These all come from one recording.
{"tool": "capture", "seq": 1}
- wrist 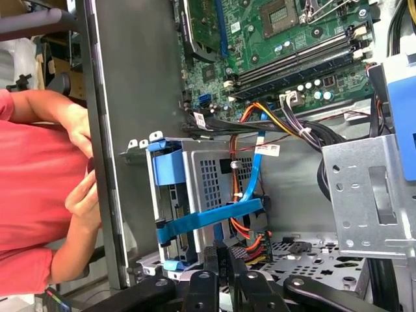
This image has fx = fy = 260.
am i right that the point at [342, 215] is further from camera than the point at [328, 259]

no

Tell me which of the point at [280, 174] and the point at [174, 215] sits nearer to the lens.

point at [174, 215]

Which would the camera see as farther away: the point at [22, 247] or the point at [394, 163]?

point at [22, 247]

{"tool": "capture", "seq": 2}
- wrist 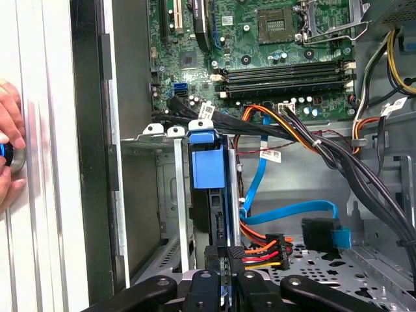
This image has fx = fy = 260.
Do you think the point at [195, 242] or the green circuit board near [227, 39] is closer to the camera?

point at [195, 242]

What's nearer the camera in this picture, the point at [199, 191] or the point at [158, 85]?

point at [199, 191]

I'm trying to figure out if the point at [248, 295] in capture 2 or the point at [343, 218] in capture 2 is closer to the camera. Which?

point at [248, 295] in capture 2

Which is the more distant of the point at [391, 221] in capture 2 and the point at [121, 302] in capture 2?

point at [391, 221] in capture 2

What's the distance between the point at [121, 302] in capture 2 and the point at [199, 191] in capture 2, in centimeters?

10.1

